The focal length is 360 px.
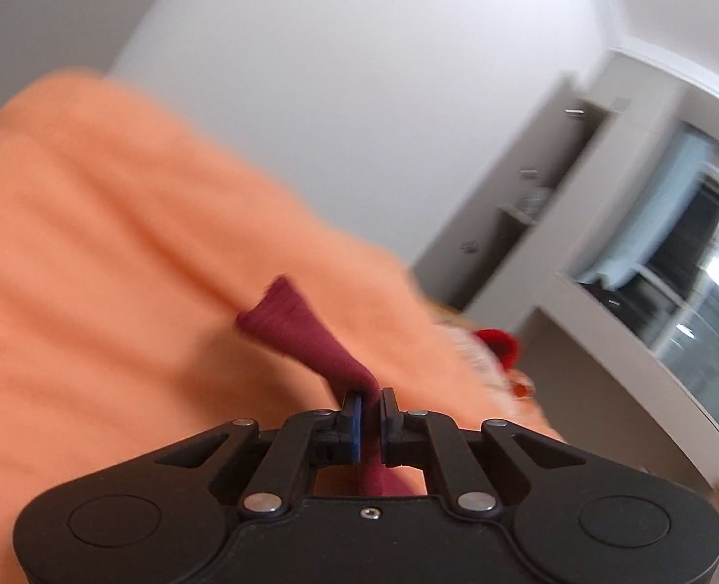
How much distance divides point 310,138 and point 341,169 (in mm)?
185

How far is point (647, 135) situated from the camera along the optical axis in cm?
132.9

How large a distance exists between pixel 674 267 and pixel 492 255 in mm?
1225

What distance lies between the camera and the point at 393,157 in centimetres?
139.8

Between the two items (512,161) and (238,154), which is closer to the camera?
(238,154)

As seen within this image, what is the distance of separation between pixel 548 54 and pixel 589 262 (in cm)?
111.1

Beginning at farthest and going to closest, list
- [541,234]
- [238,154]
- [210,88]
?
[541,234], [238,154], [210,88]

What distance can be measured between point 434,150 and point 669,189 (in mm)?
1480

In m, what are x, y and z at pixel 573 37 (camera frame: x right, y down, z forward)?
(1.106, -1.378, 1.344)

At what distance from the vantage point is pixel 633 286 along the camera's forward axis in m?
1.828

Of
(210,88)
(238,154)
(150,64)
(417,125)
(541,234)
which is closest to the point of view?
(150,64)

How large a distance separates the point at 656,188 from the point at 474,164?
1200 millimetres

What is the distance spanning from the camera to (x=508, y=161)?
5.525 feet

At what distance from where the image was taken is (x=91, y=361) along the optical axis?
144 millimetres

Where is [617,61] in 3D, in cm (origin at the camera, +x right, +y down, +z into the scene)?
(153.2, -144.2, 147.3)

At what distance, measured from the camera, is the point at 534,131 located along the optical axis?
1631mm

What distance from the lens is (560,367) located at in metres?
1.851

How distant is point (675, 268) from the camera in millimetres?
1620

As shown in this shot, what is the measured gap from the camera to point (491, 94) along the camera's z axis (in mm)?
1392

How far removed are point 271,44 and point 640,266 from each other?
7.297ft

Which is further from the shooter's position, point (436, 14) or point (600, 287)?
point (600, 287)

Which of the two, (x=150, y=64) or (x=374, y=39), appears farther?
(x=374, y=39)

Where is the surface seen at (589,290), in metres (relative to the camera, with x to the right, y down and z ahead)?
(1.140, -0.020, 1.570)
